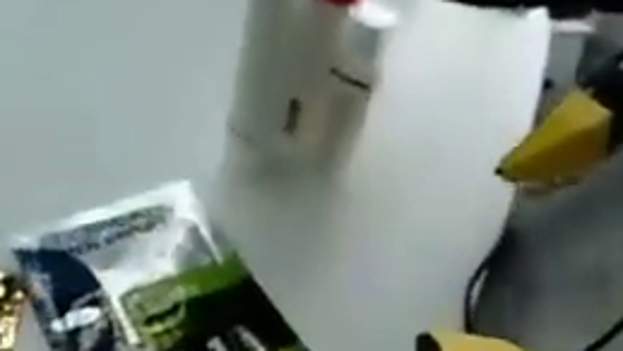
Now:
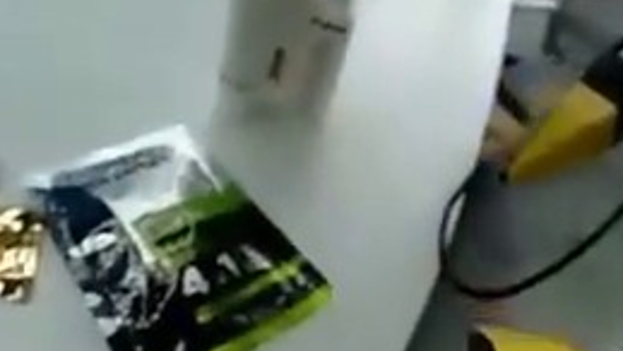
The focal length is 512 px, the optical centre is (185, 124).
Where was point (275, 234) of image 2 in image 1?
[273, 316]
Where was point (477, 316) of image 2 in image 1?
out of view
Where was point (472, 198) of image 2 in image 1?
[498, 269]
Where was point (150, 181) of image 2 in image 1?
[144, 247]
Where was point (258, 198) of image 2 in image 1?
[259, 273]
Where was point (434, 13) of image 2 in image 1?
[467, 47]
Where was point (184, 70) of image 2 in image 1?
[192, 115]
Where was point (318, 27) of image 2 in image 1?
[338, 80]
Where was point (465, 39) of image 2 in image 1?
[499, 78]
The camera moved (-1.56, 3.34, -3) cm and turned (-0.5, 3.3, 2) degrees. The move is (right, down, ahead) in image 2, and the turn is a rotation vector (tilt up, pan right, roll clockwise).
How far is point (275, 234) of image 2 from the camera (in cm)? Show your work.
In image 1: (273, 316)
Lens distortion: too large to triangulate
Depth by eye ≈ 28.4 cm
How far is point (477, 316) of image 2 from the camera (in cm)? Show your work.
In image 1: out of view, so can't triangulate
Depth by eye ≈ 24.6 cm
